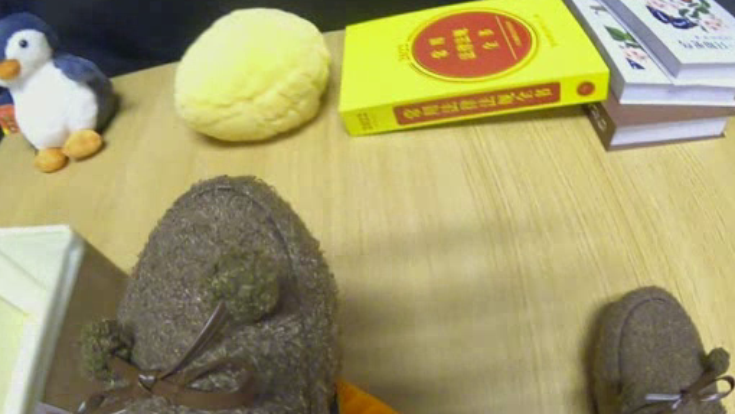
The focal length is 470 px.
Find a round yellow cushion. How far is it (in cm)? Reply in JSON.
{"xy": [252, 75], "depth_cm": 43.7}
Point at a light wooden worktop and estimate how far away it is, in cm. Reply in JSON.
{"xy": [502, 234], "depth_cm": 37.0}
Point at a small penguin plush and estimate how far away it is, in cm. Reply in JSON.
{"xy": [45, 87], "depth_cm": 50.5}
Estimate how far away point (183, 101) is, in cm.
45.9
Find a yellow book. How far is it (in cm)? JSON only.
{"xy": [466, 59], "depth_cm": 44.5}
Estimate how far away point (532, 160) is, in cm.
40.8
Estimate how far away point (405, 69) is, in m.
0.463
